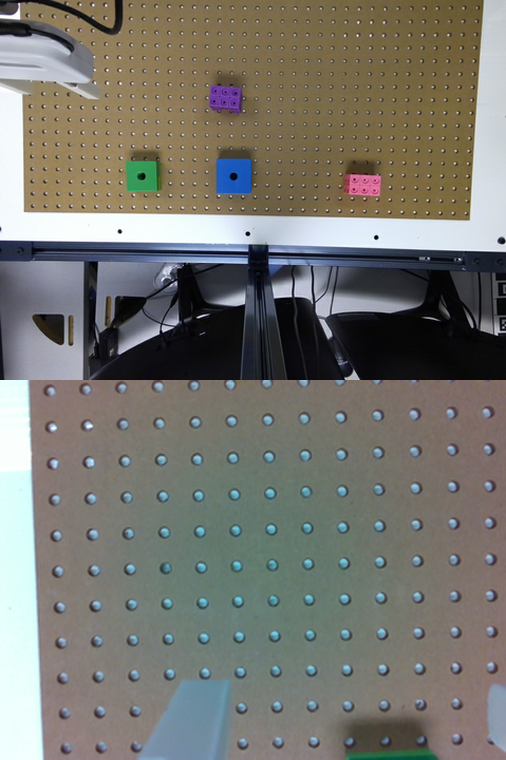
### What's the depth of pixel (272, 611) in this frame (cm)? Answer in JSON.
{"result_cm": 34.5}

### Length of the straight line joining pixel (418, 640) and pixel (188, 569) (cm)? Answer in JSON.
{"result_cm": 17.0}

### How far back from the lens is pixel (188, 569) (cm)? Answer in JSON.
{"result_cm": 34.5}

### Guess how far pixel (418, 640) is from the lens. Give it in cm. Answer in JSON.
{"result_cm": 34.4}

